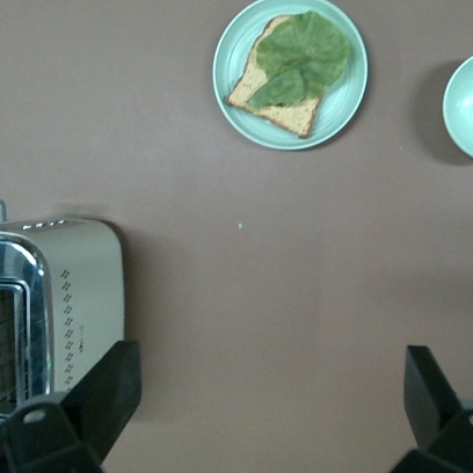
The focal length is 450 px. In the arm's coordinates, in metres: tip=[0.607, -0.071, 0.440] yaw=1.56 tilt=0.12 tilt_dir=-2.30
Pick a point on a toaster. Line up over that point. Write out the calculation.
Toaster: pixel (31, 311)
Going straight down, the gripper lands at: (324, 243)
Gap right in the picture ≈ -0.291 m
Gap up in the picture ≈ -0.049 m
Picture right, in the arm's axes = (cos(yaw), sin(yaw)) = (cos(1.56), sin(1.56)) = (0.011, 1.000)
Picture up, in the arm's axes = (-sin(yaw), cos(yaw)) = (-1.000, 0.011)
Move = gap right × picture right + gap up × picture up = -0.291 × (0.011, 1.000) + (-0.049) × (-1.000, 0.011) = (0.046, -0.292) m
Goal = tip + move = (0.607, -0.071) + (0.046, -0.292) = (0.653, -0.363) m
Distance to move = √(0.046² + (-0.292)²) = 0.296 m
Already lined up (within 0.02 m)? 0.296 ≥ 0.02, so no
